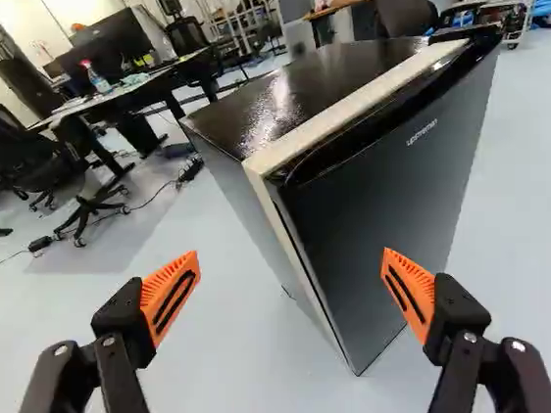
the surface at (388, 211) depth (cm):
37.1
the surface at (388, 211) distance from the surface at (465, 35) (cm):
32.5
the surface at (465, 35)/the surface at (229, 273) farther from lens:
surface at (229, 273)
